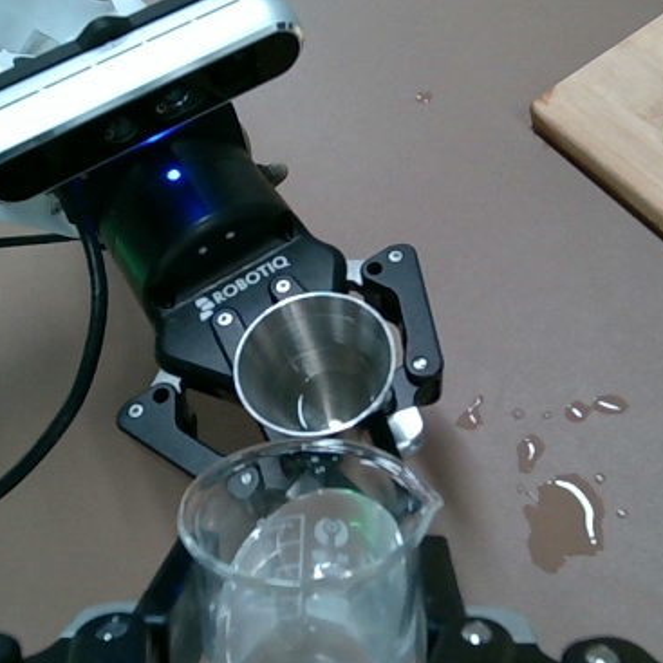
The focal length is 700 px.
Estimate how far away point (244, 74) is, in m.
0.237
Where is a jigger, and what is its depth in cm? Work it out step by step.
Location: (308, 358)
Edge pixels: (232, 365), (398, 365)
Span in the image = 398 - 232 = 166 px
True span ≈ 4.9 cm
Distance = focal length · true span / span in the image = 700 · 4.9 / 166 = 20.7 cm
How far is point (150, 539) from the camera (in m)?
0.355
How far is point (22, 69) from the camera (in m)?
0.221
